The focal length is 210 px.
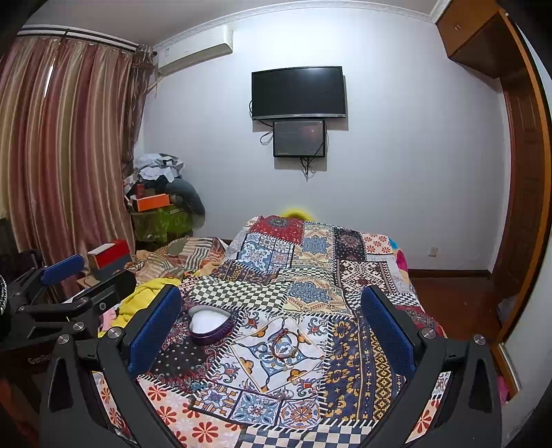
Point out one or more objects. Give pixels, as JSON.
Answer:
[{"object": "beaded bracelet", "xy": [285, 343]}]

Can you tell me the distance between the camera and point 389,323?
0.266 feet

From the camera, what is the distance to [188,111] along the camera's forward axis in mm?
1726

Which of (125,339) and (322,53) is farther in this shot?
(322,53)

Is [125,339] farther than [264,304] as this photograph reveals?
No

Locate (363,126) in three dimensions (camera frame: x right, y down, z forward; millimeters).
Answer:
(719, -769, 1370)

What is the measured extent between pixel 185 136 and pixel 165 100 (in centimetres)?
54.6

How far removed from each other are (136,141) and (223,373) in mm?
2411

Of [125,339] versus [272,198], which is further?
[272,198]

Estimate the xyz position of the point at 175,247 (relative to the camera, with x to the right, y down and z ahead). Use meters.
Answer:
(-0.606, 0.126, 1.282)

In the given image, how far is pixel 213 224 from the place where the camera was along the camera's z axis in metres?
1.99

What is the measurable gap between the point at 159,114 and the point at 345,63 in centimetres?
187.1

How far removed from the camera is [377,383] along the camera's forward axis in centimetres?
21.4

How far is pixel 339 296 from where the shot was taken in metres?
0.60

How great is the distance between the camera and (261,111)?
1.50 meters

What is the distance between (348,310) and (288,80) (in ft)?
5.30

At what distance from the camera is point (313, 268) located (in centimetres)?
76.6

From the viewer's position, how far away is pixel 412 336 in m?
0.07
